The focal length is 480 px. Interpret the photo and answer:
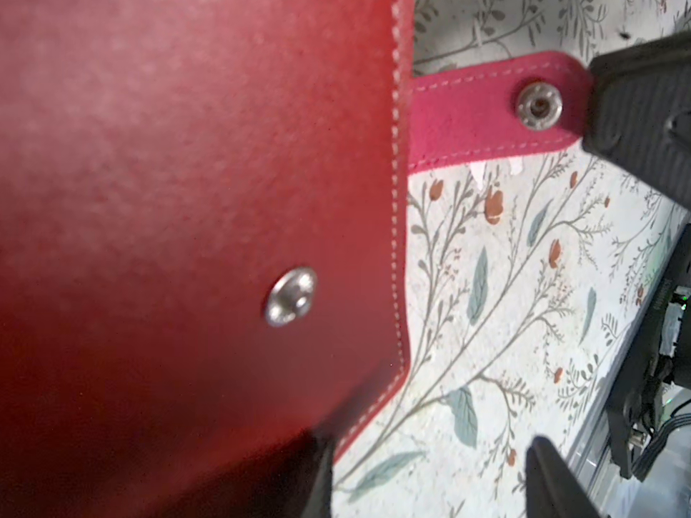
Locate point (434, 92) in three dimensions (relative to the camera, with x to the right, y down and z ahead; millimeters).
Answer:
(19, -33, 96)

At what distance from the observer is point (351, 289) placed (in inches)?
3.27

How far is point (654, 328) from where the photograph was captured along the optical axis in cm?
29.8

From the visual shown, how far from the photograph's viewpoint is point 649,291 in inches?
12.17

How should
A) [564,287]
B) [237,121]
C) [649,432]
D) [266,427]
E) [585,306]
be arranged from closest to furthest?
[237,121] → [266,427] → [564,287] → [585,306] → [649,432]

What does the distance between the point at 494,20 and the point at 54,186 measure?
13.1 centimetres

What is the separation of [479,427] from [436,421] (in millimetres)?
29

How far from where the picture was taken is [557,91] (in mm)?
91

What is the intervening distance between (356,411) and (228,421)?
0.035m

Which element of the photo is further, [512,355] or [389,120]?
[512,355]

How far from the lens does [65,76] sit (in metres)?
0.043

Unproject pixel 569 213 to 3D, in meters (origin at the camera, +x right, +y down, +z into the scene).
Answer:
(0.098, -0.018, 0.197)

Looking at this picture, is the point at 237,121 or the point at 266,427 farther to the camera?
the point at 266,427

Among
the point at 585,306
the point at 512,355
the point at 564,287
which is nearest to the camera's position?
the point at 512,355

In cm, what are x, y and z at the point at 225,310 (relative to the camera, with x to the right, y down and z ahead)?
(-1.4, 0.6, 6.5)

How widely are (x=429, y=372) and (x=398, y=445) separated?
0.020 meters

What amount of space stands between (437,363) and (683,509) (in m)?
0.555

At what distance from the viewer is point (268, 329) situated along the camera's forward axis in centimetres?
7.2

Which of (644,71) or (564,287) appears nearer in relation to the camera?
(644,71)

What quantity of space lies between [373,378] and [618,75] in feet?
0.251

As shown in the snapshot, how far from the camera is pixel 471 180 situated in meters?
0.143

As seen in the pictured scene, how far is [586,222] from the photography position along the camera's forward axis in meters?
0.212

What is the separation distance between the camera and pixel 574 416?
23.9cm
